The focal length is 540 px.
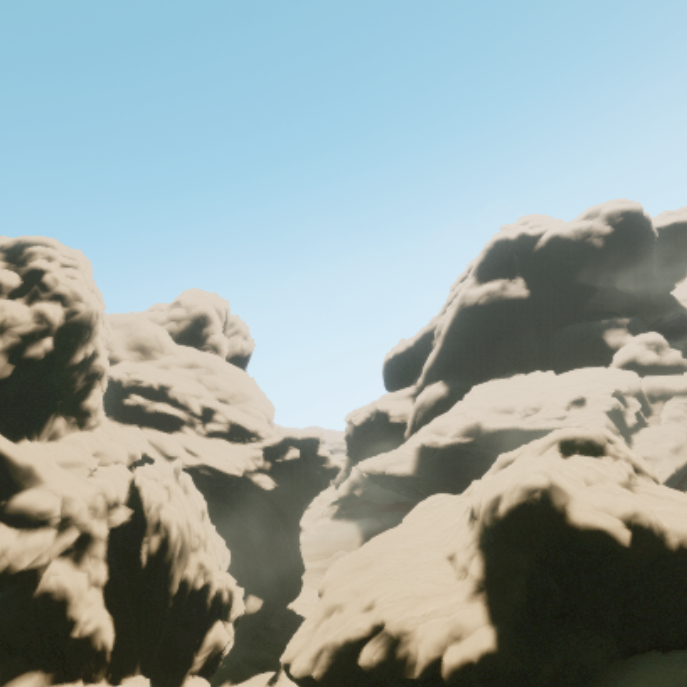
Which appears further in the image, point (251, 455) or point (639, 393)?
point (639, 393)

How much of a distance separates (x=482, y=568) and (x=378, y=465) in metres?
44.5

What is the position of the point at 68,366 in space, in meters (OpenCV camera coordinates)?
(-19.65, 1.68, 38.34)

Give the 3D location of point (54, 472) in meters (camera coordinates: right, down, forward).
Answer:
(-17.78, 7.97, 32.92)

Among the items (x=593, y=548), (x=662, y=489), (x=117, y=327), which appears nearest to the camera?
(x=593, y=548)

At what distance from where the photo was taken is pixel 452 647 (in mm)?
24323

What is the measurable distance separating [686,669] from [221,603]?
29.3 metres

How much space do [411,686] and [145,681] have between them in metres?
15.4

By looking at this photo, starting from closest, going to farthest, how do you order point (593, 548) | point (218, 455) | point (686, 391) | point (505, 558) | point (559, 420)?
point (593, 548) → point (505, 558) → point (218, 455) → point (559, 420) → point (686, 391)

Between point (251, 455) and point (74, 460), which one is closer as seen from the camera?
point (74, 460)

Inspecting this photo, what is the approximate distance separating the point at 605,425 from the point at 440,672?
142ft

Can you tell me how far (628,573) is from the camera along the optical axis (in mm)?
24956

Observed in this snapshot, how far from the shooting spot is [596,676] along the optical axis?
77.4ft

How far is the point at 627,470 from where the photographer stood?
29.9m

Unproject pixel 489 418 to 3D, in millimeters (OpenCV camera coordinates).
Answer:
(18415, 9584, 68044)

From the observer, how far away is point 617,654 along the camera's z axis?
25.1 m

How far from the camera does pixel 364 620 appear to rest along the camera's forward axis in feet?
96.0

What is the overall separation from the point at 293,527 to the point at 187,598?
2251cm

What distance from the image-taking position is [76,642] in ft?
90.4

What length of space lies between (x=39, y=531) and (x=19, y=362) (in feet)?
38.0

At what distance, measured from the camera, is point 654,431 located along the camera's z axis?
6034 centimetres

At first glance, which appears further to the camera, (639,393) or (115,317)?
(115,317)

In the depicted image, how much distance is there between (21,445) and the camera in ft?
109
